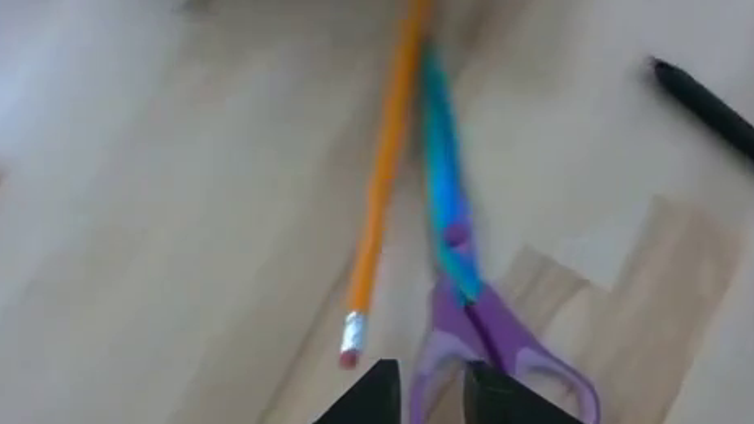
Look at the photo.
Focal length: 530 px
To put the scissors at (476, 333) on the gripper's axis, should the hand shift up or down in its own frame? down
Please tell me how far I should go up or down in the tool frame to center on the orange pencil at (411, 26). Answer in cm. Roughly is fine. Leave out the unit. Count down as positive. -9
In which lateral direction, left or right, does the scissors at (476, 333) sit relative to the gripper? right
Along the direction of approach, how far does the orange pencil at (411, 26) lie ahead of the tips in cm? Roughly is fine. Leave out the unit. 15
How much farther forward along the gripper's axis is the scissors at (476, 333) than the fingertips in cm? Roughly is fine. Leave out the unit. 9
